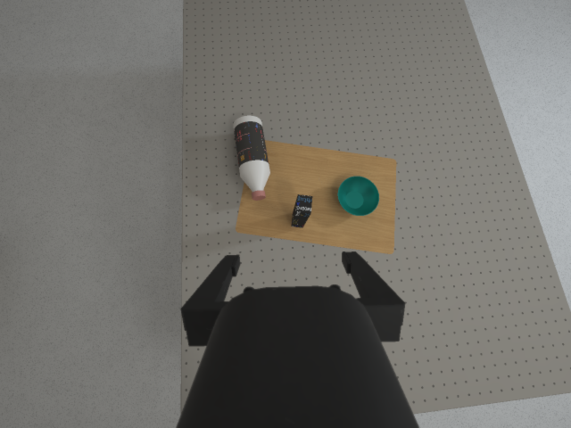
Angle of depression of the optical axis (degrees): 75
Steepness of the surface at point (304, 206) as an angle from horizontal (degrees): 0
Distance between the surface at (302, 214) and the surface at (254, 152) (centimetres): 18.7
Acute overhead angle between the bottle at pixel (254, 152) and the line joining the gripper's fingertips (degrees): 82
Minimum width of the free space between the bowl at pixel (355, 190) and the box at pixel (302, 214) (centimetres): 7.8
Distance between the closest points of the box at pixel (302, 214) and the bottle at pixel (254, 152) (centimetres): 6.7
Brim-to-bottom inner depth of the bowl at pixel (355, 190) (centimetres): 3.1
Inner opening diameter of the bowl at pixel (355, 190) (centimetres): 9.3
